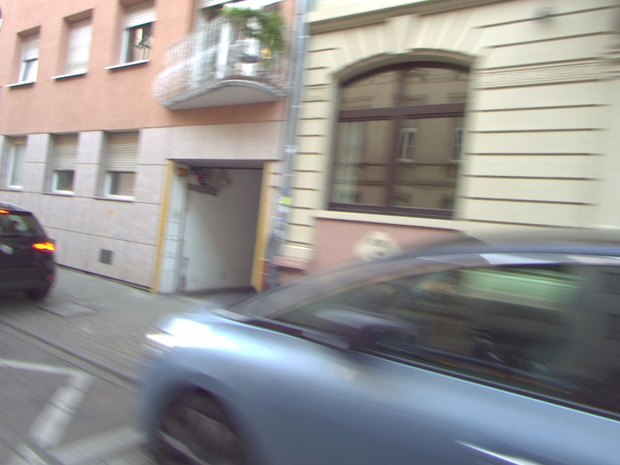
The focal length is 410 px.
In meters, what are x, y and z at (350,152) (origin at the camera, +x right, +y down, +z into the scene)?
(0.65, -1.25, 6.69)

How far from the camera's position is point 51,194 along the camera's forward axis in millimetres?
9316

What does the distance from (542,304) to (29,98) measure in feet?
40.7

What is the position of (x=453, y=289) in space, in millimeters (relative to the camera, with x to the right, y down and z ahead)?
(531, 205, 1533)

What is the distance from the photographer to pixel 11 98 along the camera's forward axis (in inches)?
417

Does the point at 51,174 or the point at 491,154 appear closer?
the point at 491,154

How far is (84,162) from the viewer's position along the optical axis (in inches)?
347

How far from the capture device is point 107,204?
27.3 ft

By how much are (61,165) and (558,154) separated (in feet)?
33.2

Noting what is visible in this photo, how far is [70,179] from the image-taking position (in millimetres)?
10105

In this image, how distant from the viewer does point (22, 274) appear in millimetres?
5412

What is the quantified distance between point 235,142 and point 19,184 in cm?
768

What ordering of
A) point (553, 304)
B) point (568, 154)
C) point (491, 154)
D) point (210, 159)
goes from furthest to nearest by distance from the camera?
point (210, 159) > point (491, 154) > point (568, 154) > point (553, 304)

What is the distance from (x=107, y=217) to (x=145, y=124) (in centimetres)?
204

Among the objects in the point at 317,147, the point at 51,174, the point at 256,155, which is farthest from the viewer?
the point at 51,174

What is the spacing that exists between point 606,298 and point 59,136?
37.2 feet

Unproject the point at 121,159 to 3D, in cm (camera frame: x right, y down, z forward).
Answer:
(-405, -150, 854)

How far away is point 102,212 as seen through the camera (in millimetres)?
8372

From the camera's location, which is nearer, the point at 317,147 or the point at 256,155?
the point at 317,147

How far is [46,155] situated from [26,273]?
5397 mm

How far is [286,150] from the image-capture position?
628cm

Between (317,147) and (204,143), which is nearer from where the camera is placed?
(317,147)

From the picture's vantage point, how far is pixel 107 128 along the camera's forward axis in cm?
848
